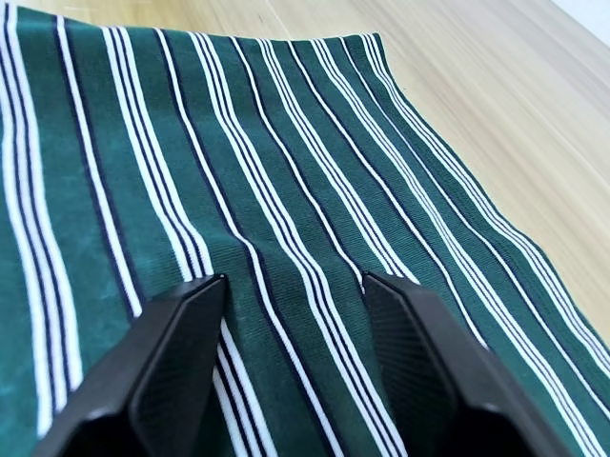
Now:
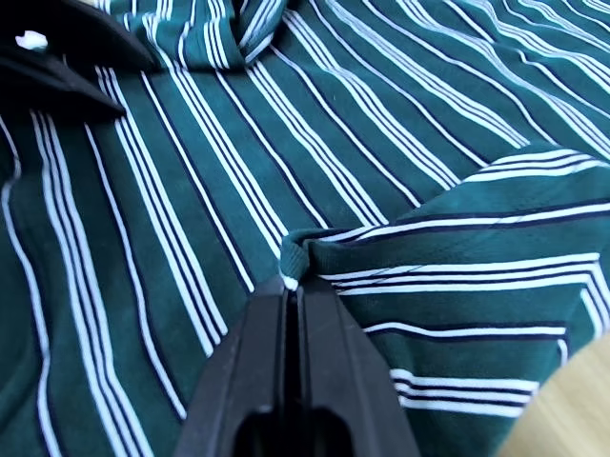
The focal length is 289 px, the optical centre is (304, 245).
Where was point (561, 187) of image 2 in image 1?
moved
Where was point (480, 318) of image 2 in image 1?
moved
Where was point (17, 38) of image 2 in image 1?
out of view
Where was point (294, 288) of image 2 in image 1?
moved
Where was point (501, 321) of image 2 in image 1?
moved
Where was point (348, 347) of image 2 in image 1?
on the gripper
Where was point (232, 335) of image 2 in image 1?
on the gripper
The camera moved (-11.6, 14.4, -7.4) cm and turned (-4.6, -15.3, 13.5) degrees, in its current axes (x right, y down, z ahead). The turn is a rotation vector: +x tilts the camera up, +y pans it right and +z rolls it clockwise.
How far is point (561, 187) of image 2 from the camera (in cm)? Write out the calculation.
Same point in image 1: it moved, so can't triangulate
Depth by eye ≈ 9.6 cm
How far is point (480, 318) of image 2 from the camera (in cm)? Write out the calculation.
Same point in image 1: it moved, so can't triangulate
Depth by eye ≈ 9.0 cm
